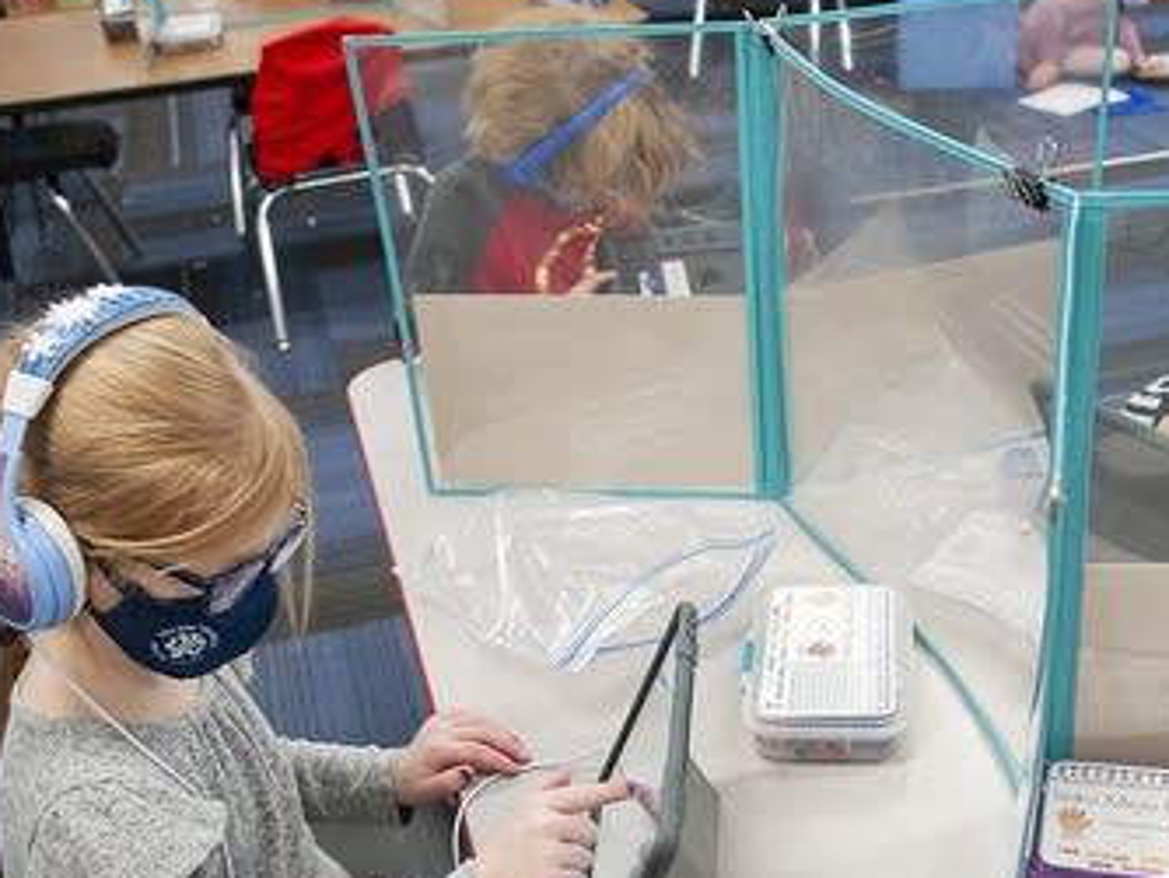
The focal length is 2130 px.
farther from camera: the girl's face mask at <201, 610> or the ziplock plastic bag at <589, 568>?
ziplock plastic bag

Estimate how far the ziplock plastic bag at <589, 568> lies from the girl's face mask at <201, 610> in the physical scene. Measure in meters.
0.49

